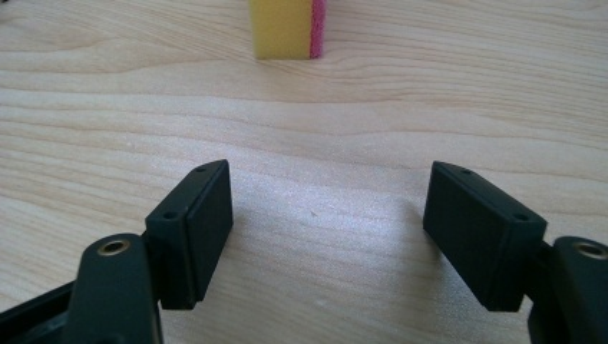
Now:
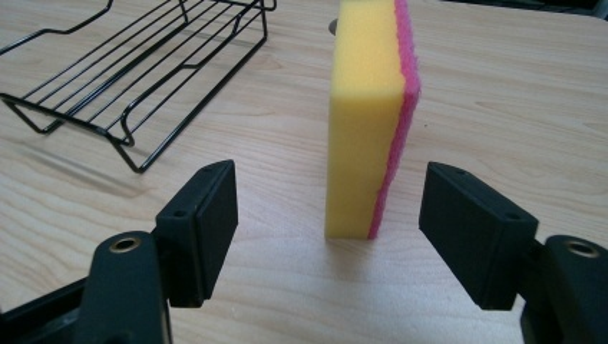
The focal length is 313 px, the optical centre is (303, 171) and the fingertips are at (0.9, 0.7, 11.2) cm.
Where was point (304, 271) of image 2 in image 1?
[228, 95]
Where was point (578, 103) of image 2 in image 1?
out of view
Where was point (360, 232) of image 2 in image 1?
[299, 55]
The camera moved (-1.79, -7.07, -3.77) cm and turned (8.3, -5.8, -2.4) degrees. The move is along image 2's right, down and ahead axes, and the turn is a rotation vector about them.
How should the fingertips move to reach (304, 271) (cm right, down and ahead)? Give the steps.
Match in image 1: (228, 95)
Lens distortion: small
Without the rotation = (228, 95) rotated by (-8.3, 5.8, 2.4) degrees = (264, 140)
Shift in y = 140 - 271 = -131 px
Pixels from centre = 140 - 171 = -31 px
Depth = (focal length * move down - pixels from centre * move ahead) / shift = (313 * (-7.07) - (-31) * (-3.77)) / (-131) = (-2212.91 - 116.87) / (-131) = -2329.78 / (-131) = 17.8 cm
Right of the camera = (x - centre x) * depth / focal length = (304 - 303) * 17.8 / 313 = 0.1 cm
Down from the camera = (y - centre y) * depth / focal length = (271 - 171) * 17.8 / 313 = 5.7 cm
From the fingertips = (right, down, depth) - fingertips = (0.1, 5.7, 17.8) - (0.9, 0.7, 11.2) = (-0.8, 5.0, 6.6) cm
Between the fingers? no
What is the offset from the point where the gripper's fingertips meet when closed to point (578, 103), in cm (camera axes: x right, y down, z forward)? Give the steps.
Match in image 1: out of view, so can't triangulate
Estimated depth: about 24.5 cm
Right of the camera: about 21.8 cm
Down from the camera: about -5.4 cm
From the fingertips = (right, down, depth) - fingertips = (21.8, -5.4, 24.5) - (0.9, 0.7, 11.2) = (20.9, -6.1, 13.3) cm
Between the fingers? no
